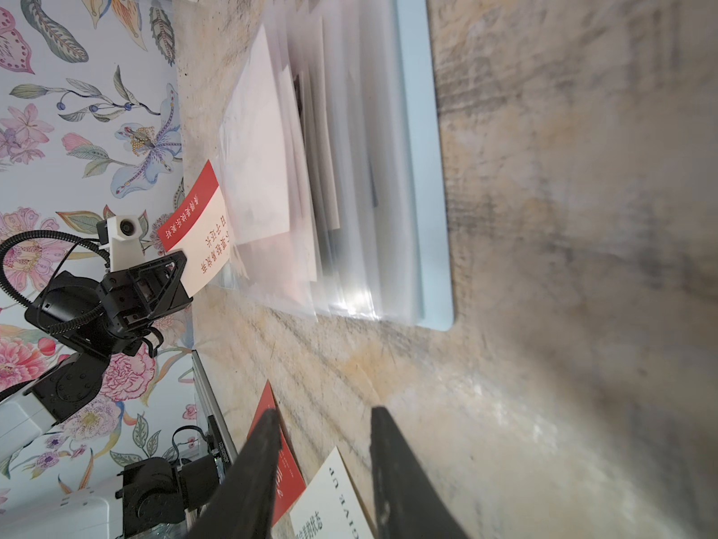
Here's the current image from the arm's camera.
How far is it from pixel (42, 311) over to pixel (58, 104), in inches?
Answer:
The distance is about 15.7 in.
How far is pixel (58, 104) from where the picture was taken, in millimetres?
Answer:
About 474 mm.
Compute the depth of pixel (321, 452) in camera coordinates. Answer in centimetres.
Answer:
It's about 22.0 cm away.
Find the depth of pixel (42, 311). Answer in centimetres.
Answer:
About 31.8 cm.
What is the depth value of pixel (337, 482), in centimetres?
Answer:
Looks like 20.3 cm.
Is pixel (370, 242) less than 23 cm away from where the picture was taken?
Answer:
yep
